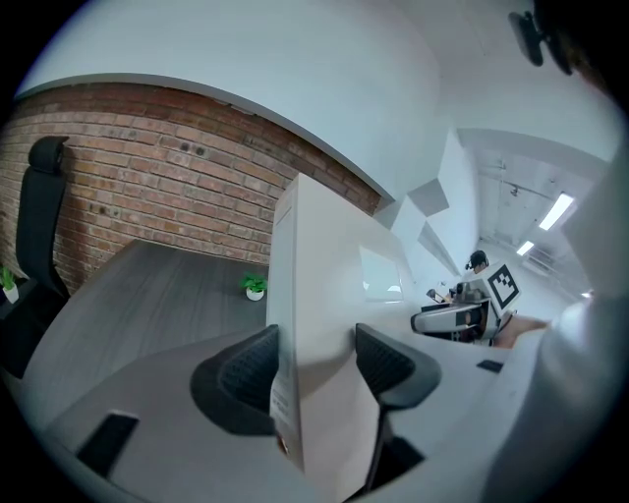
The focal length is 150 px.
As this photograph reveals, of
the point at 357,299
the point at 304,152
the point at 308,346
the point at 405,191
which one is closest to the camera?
the point at 308,346

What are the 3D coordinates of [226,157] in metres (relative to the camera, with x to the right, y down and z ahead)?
(-0.382, -0.407, 0.512)

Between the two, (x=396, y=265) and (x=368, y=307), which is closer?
(x=368, y=307)

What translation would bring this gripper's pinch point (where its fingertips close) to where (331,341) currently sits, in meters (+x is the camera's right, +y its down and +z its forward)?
(0.003, 0.006, -0.021)

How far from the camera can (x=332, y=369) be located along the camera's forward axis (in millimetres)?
81

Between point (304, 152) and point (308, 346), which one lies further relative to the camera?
point (304, 152)

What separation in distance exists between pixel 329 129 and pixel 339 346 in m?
0.74

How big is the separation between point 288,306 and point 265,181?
0.69 m

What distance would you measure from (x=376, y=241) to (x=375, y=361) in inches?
4.57

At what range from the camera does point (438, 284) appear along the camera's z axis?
8.434 feet

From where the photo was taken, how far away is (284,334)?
0.08 metres

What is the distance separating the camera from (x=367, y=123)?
1.877ft

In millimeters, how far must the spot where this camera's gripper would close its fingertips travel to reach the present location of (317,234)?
68

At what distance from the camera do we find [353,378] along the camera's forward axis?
8.7cm

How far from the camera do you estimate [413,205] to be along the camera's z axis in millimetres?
884

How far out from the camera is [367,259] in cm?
13.3

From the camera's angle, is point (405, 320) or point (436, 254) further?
point (436, 254)

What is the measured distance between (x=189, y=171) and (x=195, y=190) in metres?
0.09

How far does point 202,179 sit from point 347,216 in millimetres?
691

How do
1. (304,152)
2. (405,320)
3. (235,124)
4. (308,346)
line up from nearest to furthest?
(308,346)
(405,320)
(235,124)
(304,152)

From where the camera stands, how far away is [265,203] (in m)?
0.68

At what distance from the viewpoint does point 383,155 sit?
0.69m

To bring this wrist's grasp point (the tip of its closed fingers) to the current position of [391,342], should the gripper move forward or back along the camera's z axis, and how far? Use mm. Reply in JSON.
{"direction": "back", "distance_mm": 49}

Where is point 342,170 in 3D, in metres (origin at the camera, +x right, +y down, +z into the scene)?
(0.153, -0.471, 0.776)

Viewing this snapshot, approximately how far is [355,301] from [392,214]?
94.6 cm

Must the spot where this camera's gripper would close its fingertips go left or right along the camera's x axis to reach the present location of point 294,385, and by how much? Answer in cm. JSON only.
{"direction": "left", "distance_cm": 2.0}

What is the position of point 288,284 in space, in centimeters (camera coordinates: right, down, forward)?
(-1.8, 2.1, 9.3)
